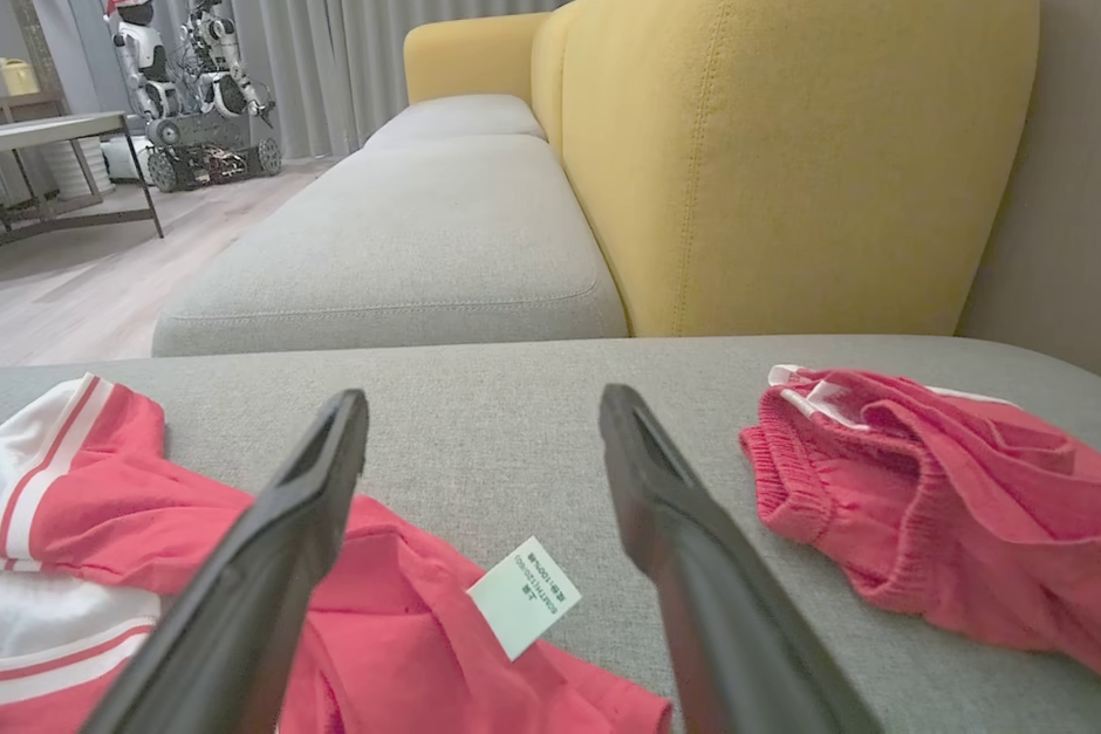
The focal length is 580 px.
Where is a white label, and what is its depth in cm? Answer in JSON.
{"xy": [524, 595], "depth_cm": 18.9}
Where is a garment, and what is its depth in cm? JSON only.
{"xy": [992, 533], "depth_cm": 17.3}
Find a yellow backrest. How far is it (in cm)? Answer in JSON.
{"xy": [799, 64], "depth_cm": 45.3}
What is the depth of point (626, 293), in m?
0.70
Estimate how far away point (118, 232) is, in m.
2.38
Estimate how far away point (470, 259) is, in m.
0.69
